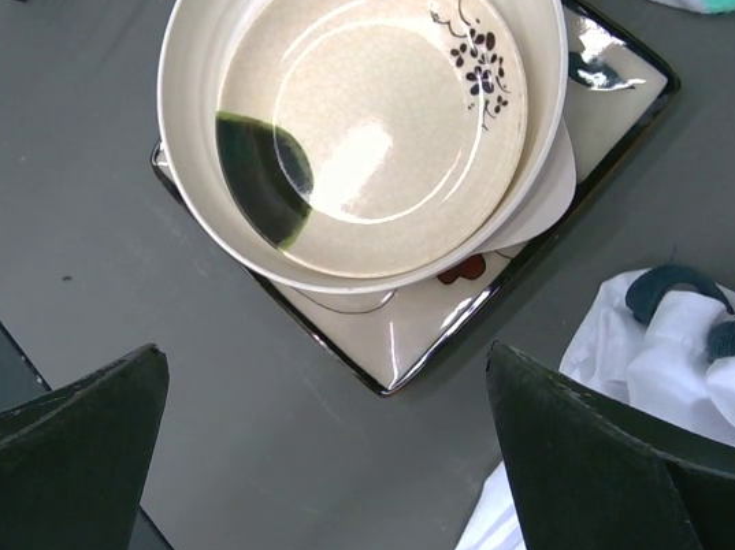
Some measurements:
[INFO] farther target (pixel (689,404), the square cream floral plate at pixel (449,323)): the square cream floral plate at pixel (449,323)
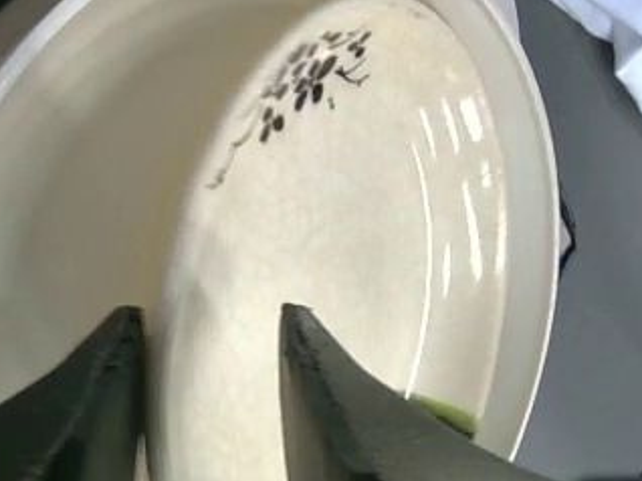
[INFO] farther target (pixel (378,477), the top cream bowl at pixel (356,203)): the top cream bowl at pixel (356,203)
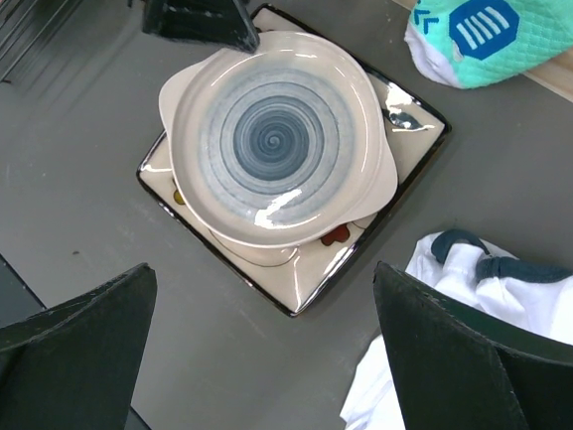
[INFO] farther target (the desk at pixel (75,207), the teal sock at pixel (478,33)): the desk
